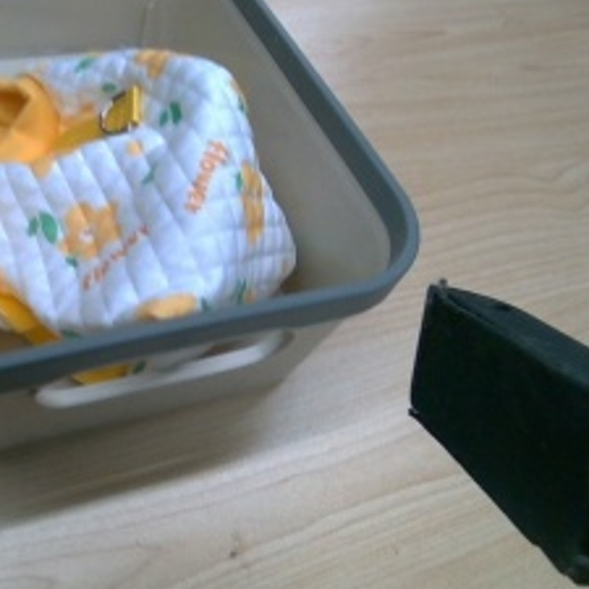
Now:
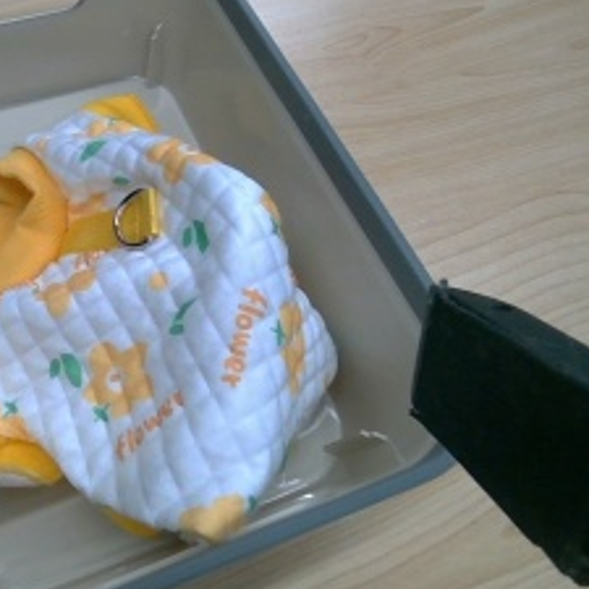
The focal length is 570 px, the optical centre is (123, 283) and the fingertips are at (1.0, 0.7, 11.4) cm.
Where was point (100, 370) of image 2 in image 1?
[75, 227]
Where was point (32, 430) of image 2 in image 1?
[6, 277]
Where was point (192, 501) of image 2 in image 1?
[148, 299]
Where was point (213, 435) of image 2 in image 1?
[173, 250]
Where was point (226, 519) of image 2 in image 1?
[179, 310]
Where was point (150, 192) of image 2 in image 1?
[134, 91]
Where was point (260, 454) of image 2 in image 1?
[215, 268]
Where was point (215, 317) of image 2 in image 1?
[182, 161]
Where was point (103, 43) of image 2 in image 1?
[104, 7]
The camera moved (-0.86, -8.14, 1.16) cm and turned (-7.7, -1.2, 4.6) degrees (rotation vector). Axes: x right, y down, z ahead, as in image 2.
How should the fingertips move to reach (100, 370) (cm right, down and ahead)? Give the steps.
Match in image 1: (75, 227)
Lens distortion: small
With the camera's turn undone = (75, 227) rotated by (7.7, 1.2, -4.6) degrees = (79, 152)
Parallax in y = 152 - 370 = -218 px
Pixels from centre = 152 - 283 = -131 px
Depth = (focal length · move down - pixels from centre · move ahead) / parallax = (570 · (-8.14) - (-131) · 1.16) / (-218) = (-4639.8 - (-151.96)) / (-218) = -4487.84 / (-218) = 20.6 cm
Right of the camera = (x - centre x) · depth / focal length = (100 - 123) · 20.6 / 570 = -0.8 cm
Down from the camera = (y - centre y) · depth / focal length = (370 - 283) · 20.6 / 570 = 3.1 cm
From the fingertips = (right, down, depth) - fingertips = (-0.8, 3.1, 20.6) - (1.0, 0.7, 11.4) = (-1.8, 2.4, 9.2) cm
Is that point where the fingertips would close? no
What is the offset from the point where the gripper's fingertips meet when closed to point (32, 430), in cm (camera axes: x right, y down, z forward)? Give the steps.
Match in image 1: (6, 277)
Lens distortion: small
With the camera's turn undone = (6, 277) rotated by (7.7, 1.2, -4.6) degrees = (14, 209)
Parallax in y = 209 - 430 = -221 px
Pixels from centre = 209 - 283 = -74 px
Depth = (focal length · move down - pixels from centre · move ahead) / parallax = (570 · (-8.14) - (-74) · 1.16) / (-221) = (-4639.8 - (-85.84)) / (-221) = -4553.96 / (-221) = 20.6 cm
Right of the camera = (x - centre x) · depth / focal length = (32 - 123) · 20.6 / 570 = -3.3 cm
Down from the camera = (y - centre y) · depth / focal length = (430 - 283) · 20.6 / 570 = 5.3 cm
From the fingertips = (right, down, depth) - fingertips = (-3.3, 5.3, 20.6) - (1.0, 0.7, 11.4) = (-4.3, 4.6, 9.2) cm
Is that point where the fingertips would close? no
